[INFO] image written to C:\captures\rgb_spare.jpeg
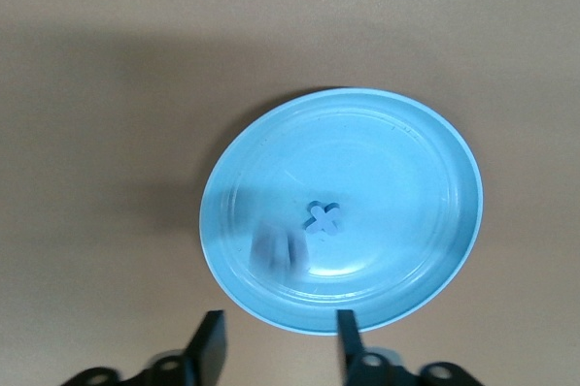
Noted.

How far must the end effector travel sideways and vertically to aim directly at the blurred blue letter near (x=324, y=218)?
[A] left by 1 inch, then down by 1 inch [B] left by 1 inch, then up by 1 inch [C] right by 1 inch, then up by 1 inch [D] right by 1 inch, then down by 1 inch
C
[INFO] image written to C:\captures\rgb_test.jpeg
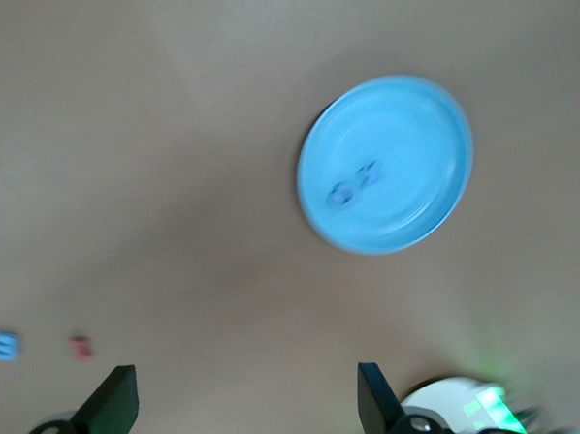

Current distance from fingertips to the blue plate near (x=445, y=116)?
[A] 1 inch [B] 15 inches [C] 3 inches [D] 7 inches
B
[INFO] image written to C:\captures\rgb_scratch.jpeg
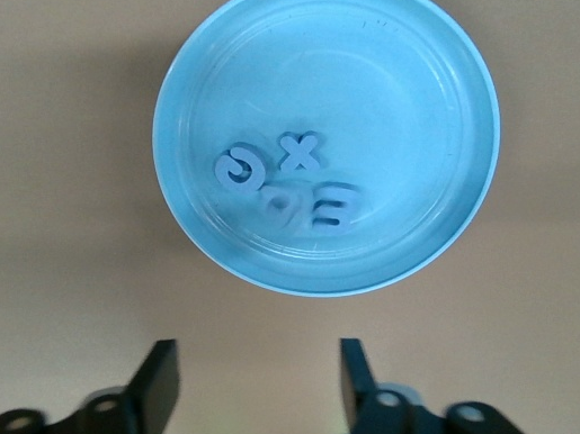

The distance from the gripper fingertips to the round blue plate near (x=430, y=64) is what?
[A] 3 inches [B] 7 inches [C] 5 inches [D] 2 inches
B
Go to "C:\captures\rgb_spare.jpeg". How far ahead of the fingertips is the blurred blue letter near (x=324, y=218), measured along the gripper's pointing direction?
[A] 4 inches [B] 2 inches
A
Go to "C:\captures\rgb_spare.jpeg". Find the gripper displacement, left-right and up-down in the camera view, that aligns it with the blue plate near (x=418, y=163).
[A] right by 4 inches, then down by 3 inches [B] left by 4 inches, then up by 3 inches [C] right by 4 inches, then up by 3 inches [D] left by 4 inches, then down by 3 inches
C
